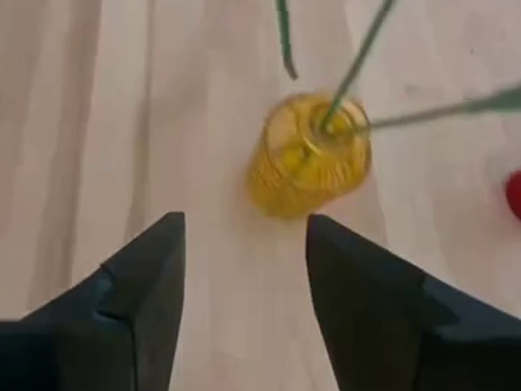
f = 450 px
Please report the left/right offset of the yellow vase from the gripper.
[1] left by 5.0 cm
[2] right by 5.0 cm
[2]
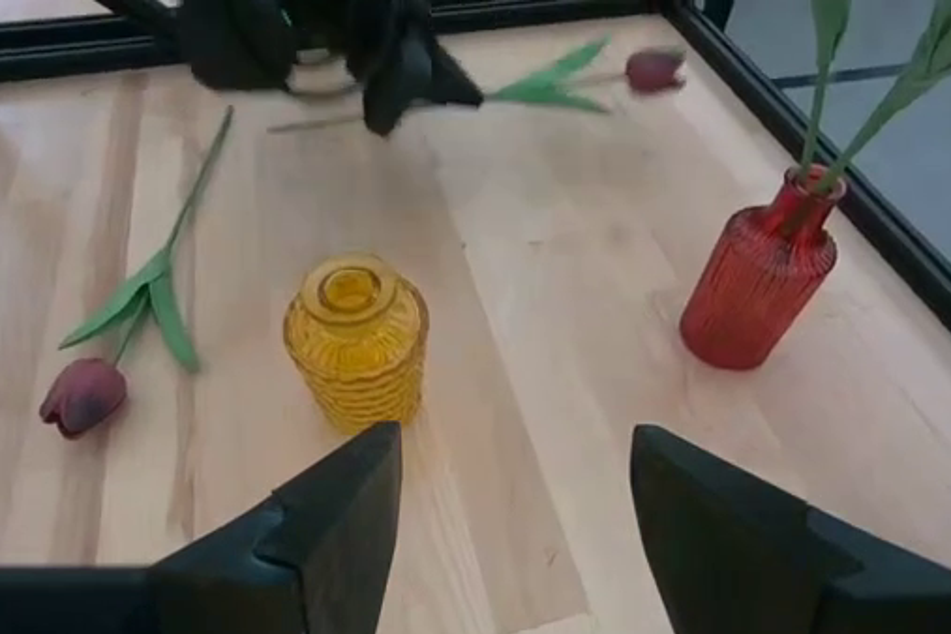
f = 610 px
Please report the left/right offset of the yellow vase seen at (355, 327) from the gripper.
[1] right by 6.1 cm
[2] left by 6.1 cm
[2]
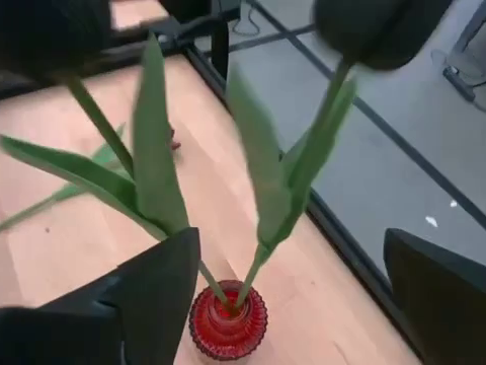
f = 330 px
Please report the left/right offset of the near-black artificial tulip seen at (33, 39) from the gripper.
[1] left by 6.0 cm
[2] right by 6.0 cm
[1]
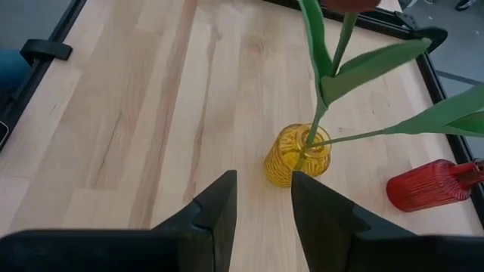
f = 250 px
Please report the left/right offset of the red vase seen at (434, 185) from the gripper.
[1] right by 24.7 cm
[2] left by 24.7 cm
[1]
